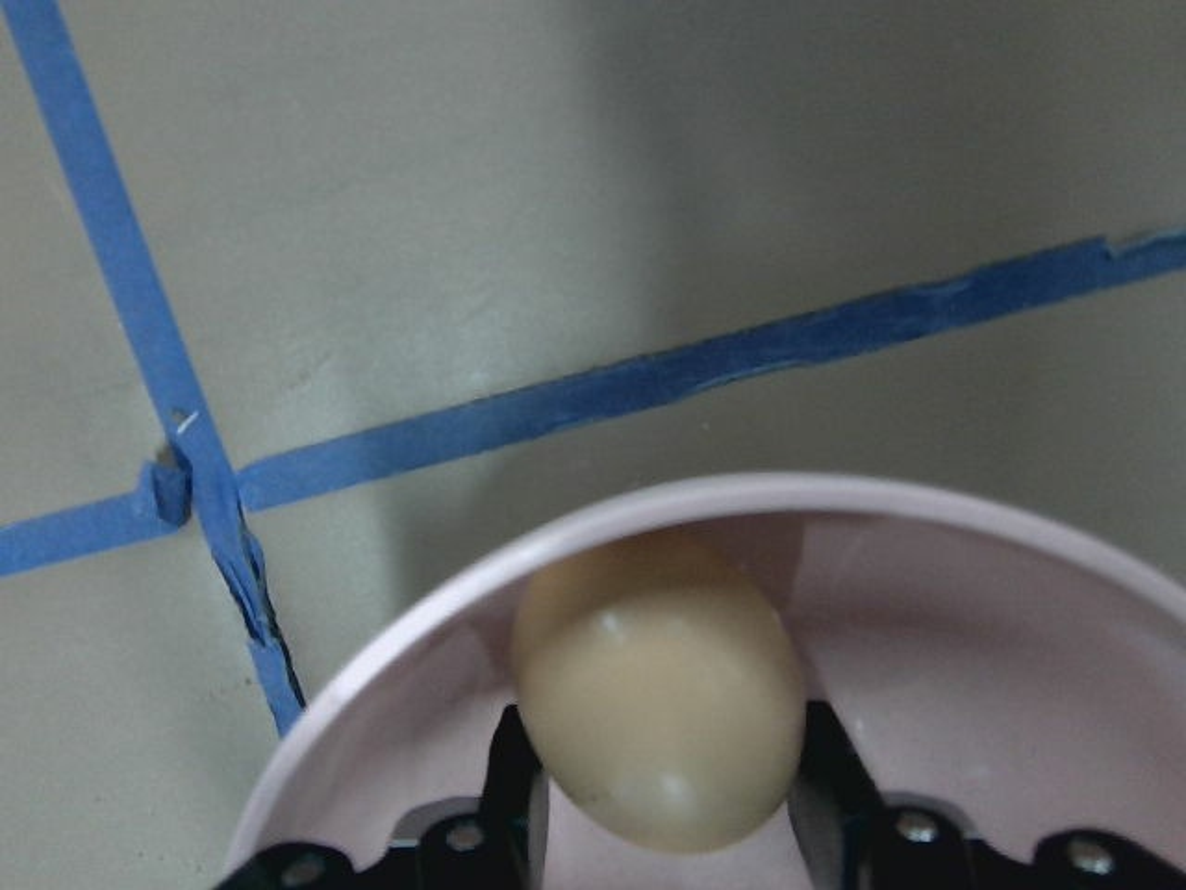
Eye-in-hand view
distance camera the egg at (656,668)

12.9 cm

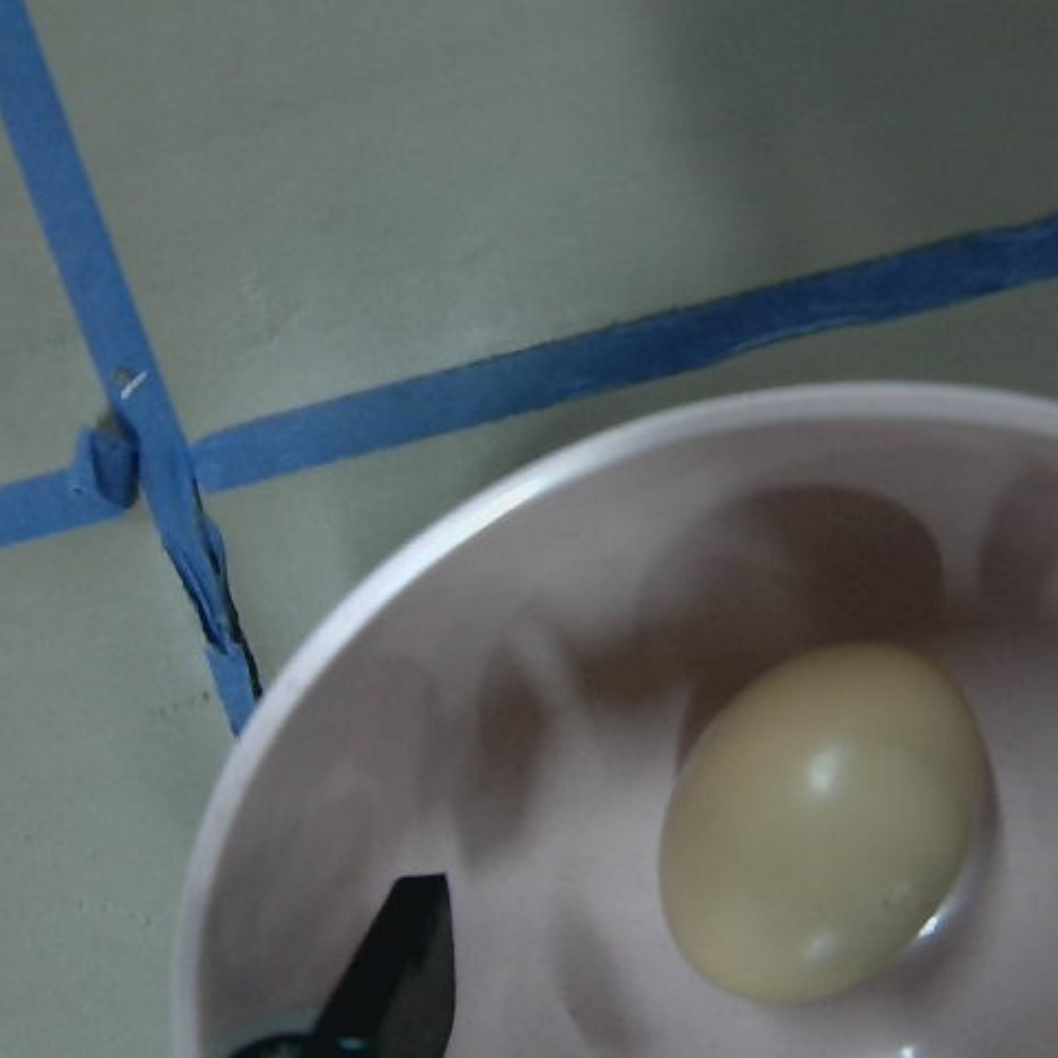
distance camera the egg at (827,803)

14.1 cm

